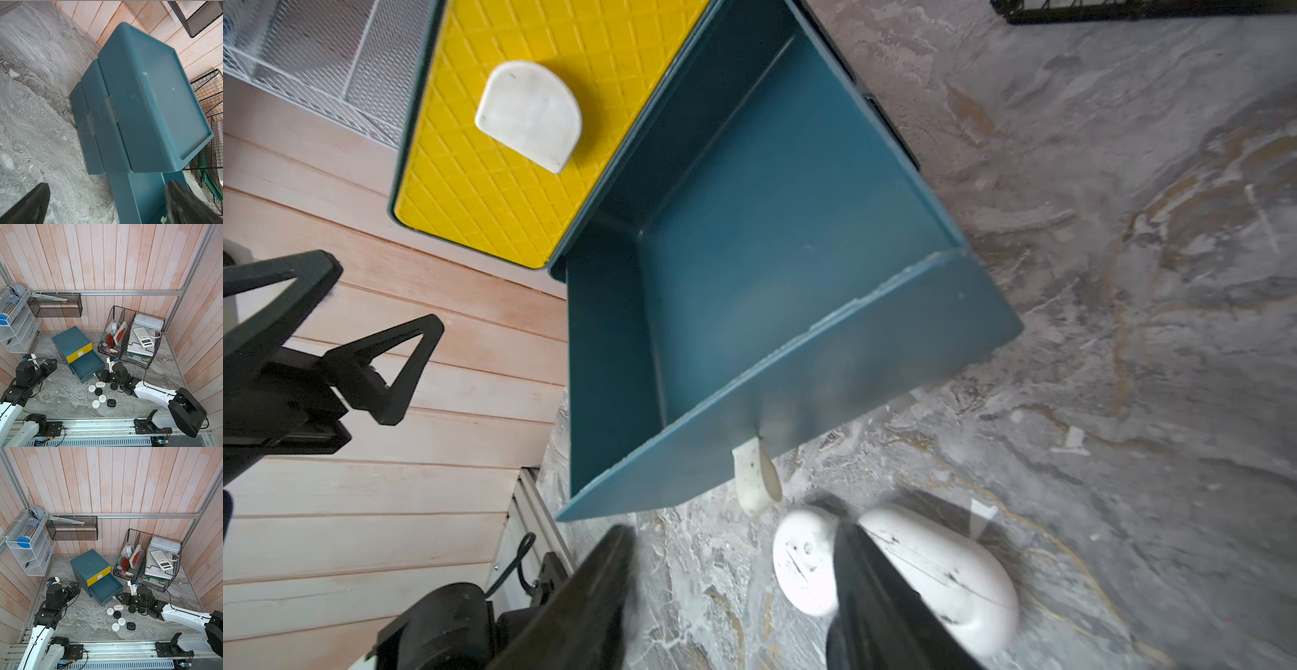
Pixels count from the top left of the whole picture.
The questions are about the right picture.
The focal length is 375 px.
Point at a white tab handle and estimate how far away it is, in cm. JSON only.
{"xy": [755, 475], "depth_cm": 13.0}
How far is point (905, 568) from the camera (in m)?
0.164
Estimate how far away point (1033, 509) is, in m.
0.157
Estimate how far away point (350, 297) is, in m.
0.475
